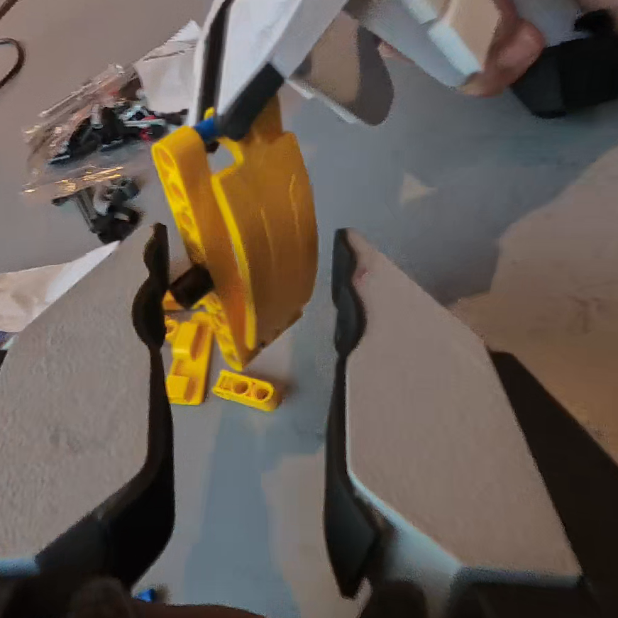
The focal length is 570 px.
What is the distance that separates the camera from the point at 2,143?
1.136 ft

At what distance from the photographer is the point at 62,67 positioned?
37.8 cm

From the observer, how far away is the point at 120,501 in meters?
0.068

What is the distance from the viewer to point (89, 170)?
11.60 inches

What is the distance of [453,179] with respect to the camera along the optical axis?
8.81 inches

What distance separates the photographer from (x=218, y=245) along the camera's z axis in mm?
120

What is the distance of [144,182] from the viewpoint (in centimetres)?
28.1

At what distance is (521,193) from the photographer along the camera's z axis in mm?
212
